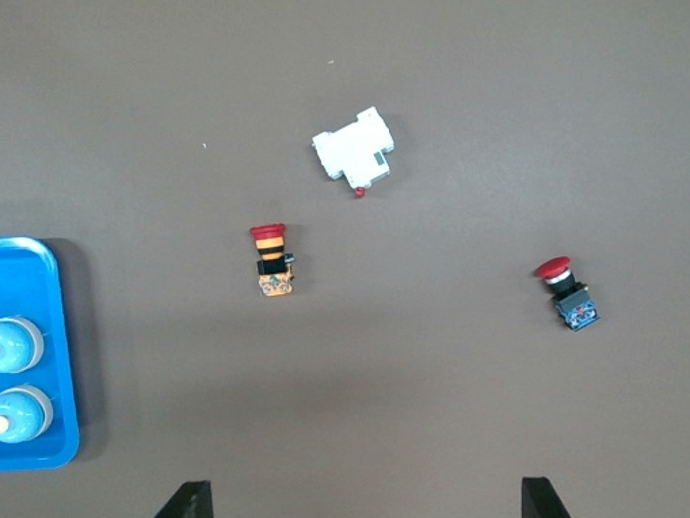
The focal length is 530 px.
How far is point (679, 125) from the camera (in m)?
0.57
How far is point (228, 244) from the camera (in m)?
0.59
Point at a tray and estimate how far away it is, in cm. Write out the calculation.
Location: (11, 271)
Endpoints: (22, 237), (22, 469)
Span in the image = 469 - 237 = 232 px
True span ~ 26.6 cm
Depth = focal length * true span / span in the image = 530 * 26.6 / 232 = 60.8 cm
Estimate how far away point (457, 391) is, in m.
0.61
